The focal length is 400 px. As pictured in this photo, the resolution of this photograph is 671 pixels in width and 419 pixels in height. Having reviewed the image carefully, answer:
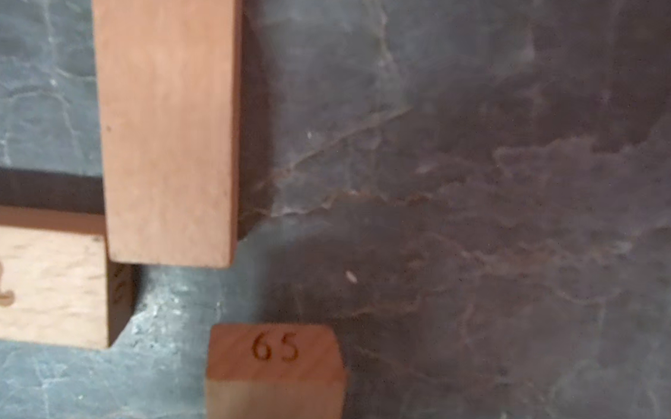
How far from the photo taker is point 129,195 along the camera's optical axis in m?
0.07

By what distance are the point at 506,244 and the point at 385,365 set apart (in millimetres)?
38

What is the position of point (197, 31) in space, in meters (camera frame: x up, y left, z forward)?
(0.028, 0.024, 0.067)

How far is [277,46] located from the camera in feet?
0.27

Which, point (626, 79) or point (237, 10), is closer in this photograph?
point (237, 10)

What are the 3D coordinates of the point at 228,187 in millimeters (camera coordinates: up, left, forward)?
(4, 21, 73)

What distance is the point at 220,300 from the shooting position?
0.303 feet

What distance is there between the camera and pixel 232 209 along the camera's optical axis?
7.5 cm

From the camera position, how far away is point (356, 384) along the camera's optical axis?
0.10 metres

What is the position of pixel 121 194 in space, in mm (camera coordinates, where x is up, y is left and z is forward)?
(3, 41, 71)

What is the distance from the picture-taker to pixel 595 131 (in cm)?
9.6

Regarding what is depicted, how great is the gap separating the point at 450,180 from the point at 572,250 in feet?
0.10

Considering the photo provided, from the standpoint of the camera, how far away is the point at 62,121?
0.08 m

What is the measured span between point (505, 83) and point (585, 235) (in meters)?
0.04

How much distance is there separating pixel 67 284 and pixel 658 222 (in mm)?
127

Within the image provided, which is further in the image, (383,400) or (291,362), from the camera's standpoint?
(383,400)

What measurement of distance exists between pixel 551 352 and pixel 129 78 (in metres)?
0.11

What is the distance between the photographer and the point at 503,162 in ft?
0.31

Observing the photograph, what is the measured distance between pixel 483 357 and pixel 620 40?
68 millimetres

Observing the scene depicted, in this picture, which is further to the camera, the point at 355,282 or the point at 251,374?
the point at 355,282

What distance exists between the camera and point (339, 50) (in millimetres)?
85
